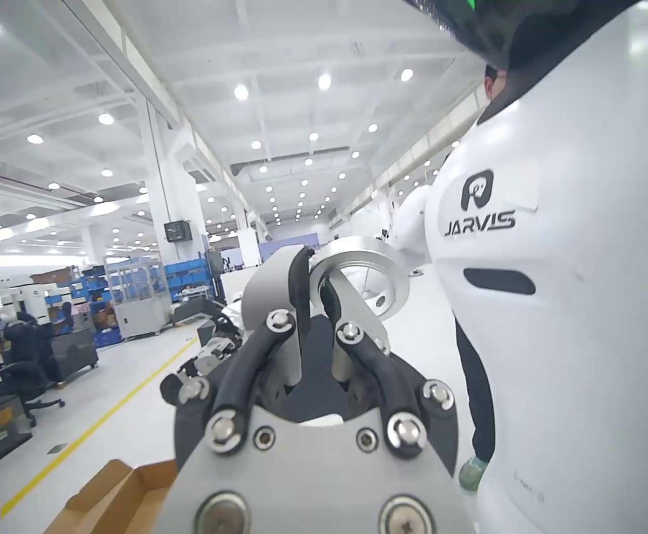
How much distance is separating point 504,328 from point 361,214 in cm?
817.1

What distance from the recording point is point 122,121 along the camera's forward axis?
4.989 m

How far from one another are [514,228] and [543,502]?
0.276 m

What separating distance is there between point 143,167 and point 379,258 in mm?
7794

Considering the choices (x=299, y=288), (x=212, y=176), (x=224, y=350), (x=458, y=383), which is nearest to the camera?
(x=299, y=288)

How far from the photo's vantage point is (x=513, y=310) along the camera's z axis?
19.3 centimetres

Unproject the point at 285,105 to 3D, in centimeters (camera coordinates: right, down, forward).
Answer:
(-72.4, -401.8, 579.2)

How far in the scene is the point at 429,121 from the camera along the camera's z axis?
699.8 cm

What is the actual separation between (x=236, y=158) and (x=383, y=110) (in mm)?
4516

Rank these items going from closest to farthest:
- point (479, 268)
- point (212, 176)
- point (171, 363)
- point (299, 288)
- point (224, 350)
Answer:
point (299, 288) → point (479, 268) → point (224, 350) → point (171, 363) → point (212, 176)

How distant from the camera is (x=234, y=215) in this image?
8.346 m

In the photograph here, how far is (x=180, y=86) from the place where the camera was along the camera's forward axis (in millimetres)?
4802

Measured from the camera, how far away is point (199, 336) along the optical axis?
1181 millimetres

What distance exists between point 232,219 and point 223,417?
29.230ft

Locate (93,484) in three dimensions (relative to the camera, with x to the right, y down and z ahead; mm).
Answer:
(-534, 517, 515)

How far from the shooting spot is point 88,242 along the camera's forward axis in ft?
22.065

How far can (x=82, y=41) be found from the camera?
327.1 centimetres

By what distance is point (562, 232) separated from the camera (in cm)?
13.6

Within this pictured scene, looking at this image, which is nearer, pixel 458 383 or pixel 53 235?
pixel 458 383

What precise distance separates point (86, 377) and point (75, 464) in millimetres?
2456

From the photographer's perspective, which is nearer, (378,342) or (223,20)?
(378,342)

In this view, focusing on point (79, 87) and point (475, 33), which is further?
point (79, 87)

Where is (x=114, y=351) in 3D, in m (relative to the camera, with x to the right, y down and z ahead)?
(-3.994, 1.621, 4.632)
